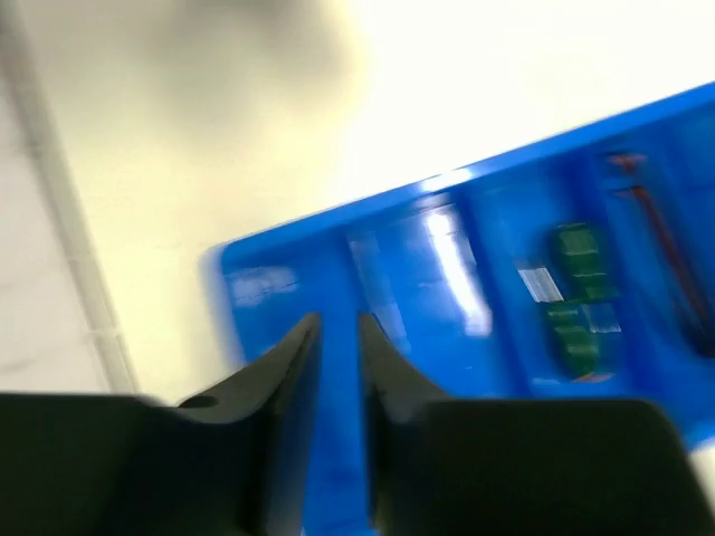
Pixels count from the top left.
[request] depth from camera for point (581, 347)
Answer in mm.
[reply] 303 mm
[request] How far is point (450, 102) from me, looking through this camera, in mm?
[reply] 337 mm
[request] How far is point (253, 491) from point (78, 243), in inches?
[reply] 13.8 in
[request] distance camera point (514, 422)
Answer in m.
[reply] 0.033 m
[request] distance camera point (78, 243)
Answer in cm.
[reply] 34.7 cm
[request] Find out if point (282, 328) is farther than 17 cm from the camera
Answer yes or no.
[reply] yes
